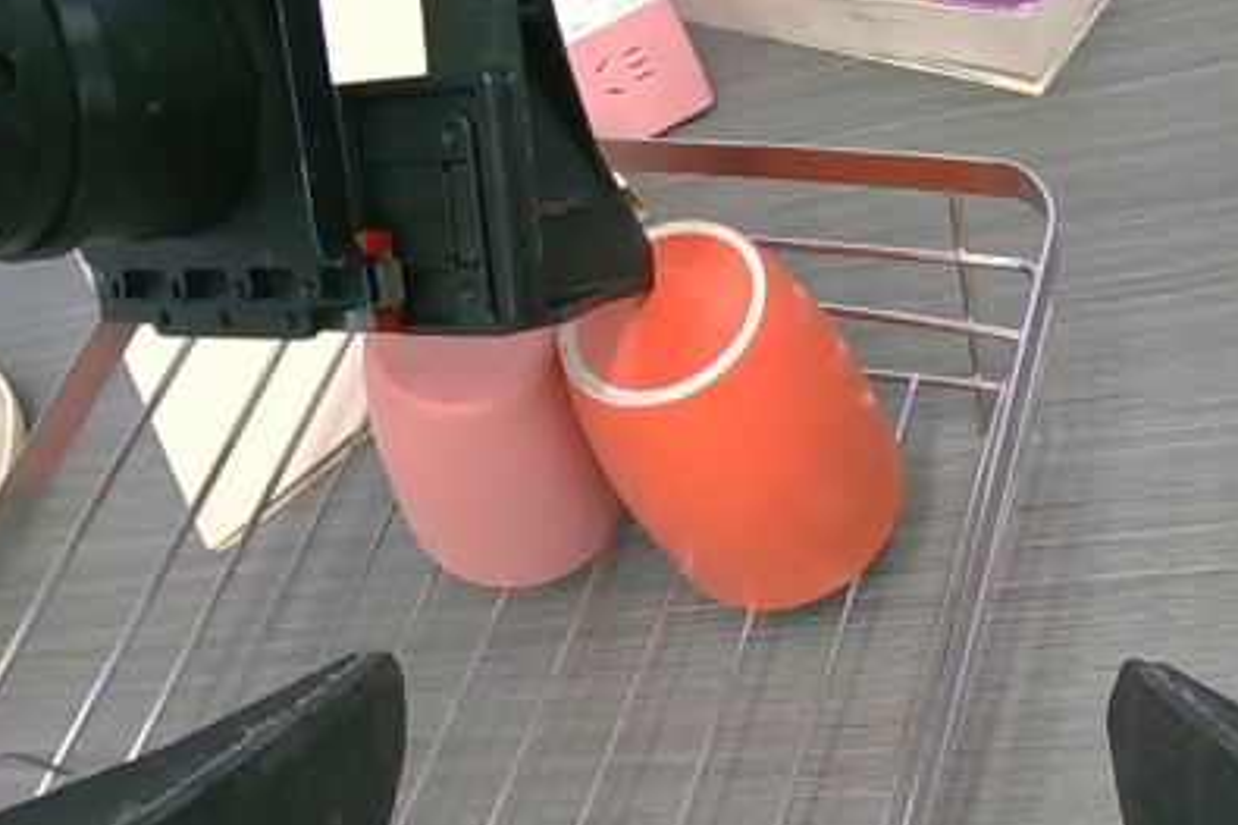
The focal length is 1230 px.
[INFO] the pink cup seen at column 506, row 500 observed depth: 0.364 m
[INFO] the orange cup seen at column 722, row 393 vs the dish rack seen at column 666, row 807 nearer camera: the orange cup
[INFO] estimated width of the orange cup seen at column 722, row 393: 0.074 m
